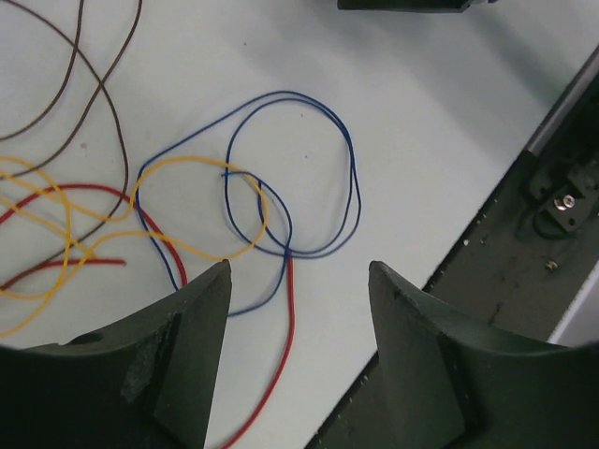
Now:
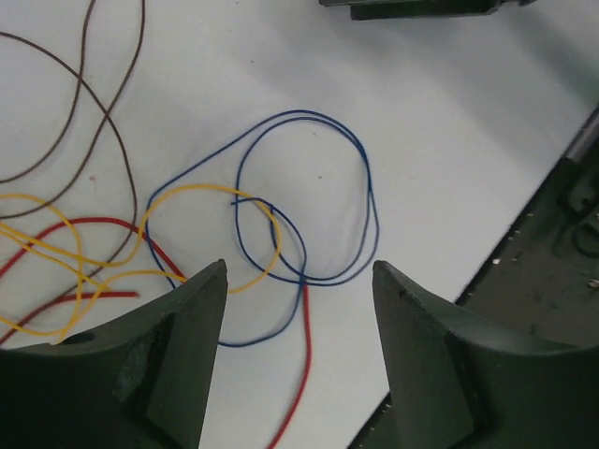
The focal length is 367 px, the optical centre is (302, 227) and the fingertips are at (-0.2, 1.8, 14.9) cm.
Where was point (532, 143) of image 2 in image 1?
[498, 135]
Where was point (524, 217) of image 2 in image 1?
[491, 202]
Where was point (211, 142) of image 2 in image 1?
[203, 117]
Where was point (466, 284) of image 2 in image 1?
[439, 263]
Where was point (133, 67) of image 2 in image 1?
[129, 40]
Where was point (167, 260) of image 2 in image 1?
[156, 229]
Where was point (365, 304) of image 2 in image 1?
[348, 278]
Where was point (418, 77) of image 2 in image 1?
[397, 68]
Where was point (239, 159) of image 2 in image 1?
[229, 134]
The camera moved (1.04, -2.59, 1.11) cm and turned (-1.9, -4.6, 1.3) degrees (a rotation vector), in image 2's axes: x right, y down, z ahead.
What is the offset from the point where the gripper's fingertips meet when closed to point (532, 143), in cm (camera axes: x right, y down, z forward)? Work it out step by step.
Match in image 1: (498, 135)
Lens distortion: small
Corrected for the turn = (498, 135) rotated by (1.9, 4.6, -1.3) degrees = (537, 112)
Disparity in y = 112 - 143 = -31 px
Pixels from centre = 112 - 227 = -115 px
Depth = (focal length * move down - pixels from centre * move ahead) / disparity = (367 * (-2.59) - (-115) * 1.11) / (-31) = (-950.53 - (-127.65)) / (-31) = -822.88 / (-31) = 26.5 cm
Right of the camera: about 16.8 cm
Down from the camera: about -6.1 cm
Offset = (right, down, depth) - fingertips = (16.8, -6.1, 26.5) - (-0.2, 1.8, 14.9) = (17.0, -7.9, 11.6) cm
Between the fingers? no
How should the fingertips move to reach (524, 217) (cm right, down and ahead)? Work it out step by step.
Match in image 1: (491, 202)
Lens distortion: small
Corrected for the turn = (491, 202) rotated by (1.9, 4.6, -1.3) degrees = (530, 183)
Disparity in y = 183 - 217 = -34 px
Pixels from centre = 183 - 227 = -44 px
Depth = (focal length * move down - pixels from centre * move ahead) / disparity = (367 * (-2.59) - (-44) * 1.11) / (-34) = (-950.53 - (-48.84)) / (-34) = -901.69 / (-34) = 26.5 cm
Right of the camera: about 16.2 cm
Down from the camera: about -0.7 cm
Offset = (right, down, depth) - fingertips = (16.2, -0.7, 26.5) - (-0.2, 1.8, 14.9) = (16.4, -2.5, 11.6) cm
Between the fingers? no
